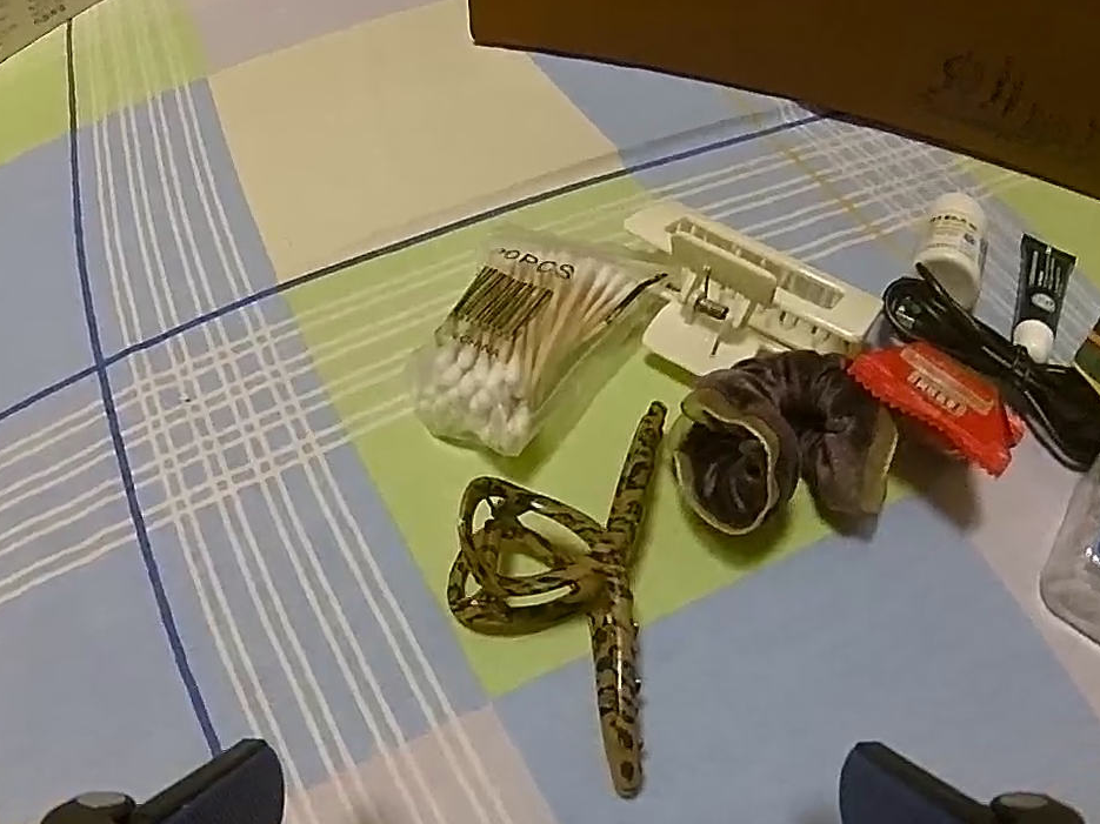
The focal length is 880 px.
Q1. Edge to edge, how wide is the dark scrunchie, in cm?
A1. 6.1 cm

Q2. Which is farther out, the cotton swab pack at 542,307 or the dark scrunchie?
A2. The cotton swab pack

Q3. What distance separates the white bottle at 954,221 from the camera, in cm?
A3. 28.5 cm

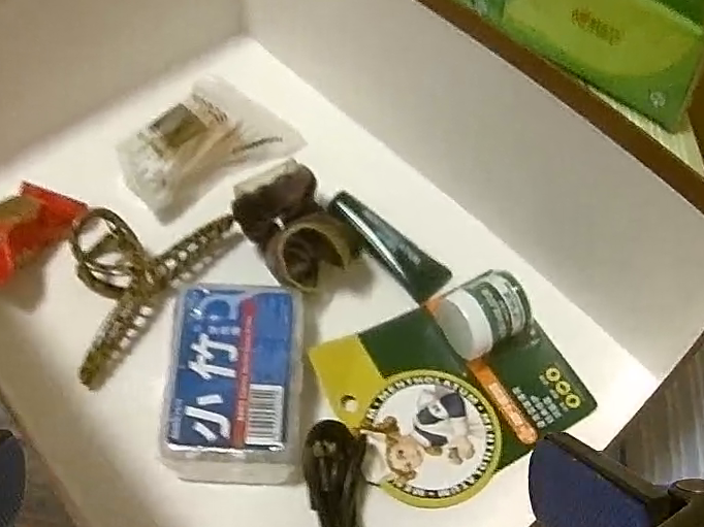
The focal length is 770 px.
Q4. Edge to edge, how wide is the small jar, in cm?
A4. 4.1 cm

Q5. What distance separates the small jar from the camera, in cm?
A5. 33.4 cm

